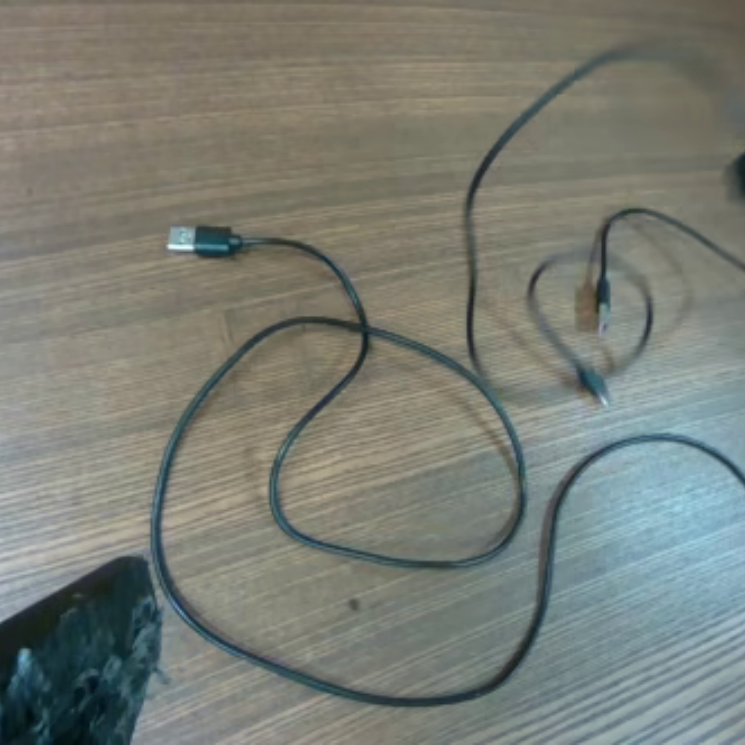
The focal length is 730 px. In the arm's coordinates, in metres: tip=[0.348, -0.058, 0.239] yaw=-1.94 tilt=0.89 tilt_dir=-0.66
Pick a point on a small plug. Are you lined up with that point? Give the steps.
Small plug: at (209, 241)
Spot straight below the gripper: (263, 623)
Gap right in the picture ~ -0.048 m
Gap up in the picture ~ 0.176 m
Picture right, in the arm's axes = (cos(yaw), sin(yaw)) = (cos(-1.94), sin(-1.94)) = (-0.361, -0.933)
Picture up, in the arm's axes = (-sin(yaw), cos(yaw)) = (0.933, -0.361)
Move = gap right * picture right + gap up * picture up = -0.048 * (-0.361, -0.933) + 0.176 * (0.933, -0.361) = (0.182, -0.019) m
New position = tip + move = (0.348, -0.058) + (0.182, -0.019) = (0.530, -0.077) m
Distance to move = sqrt(0.182**2 + (-0.019)**2) = 0.183 m
Lined up (within 0.02 m)? 0.183 >= 0.02, so no
